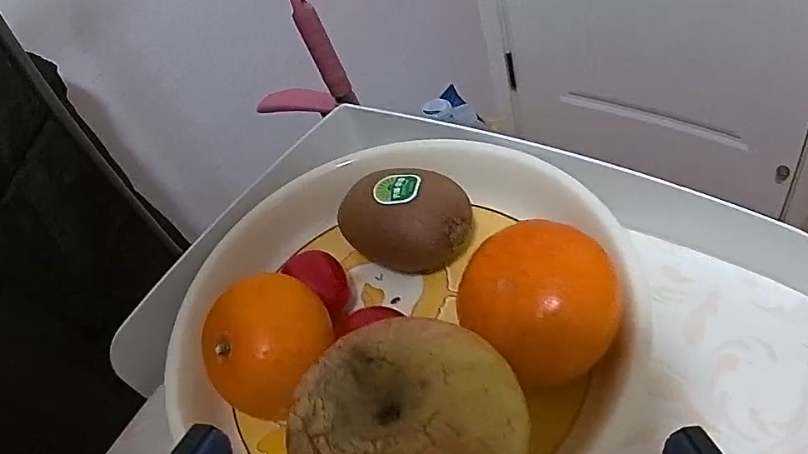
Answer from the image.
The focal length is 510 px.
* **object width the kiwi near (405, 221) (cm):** 6
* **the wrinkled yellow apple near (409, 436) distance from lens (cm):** 12
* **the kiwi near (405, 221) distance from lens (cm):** 21
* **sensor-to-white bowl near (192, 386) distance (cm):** 19
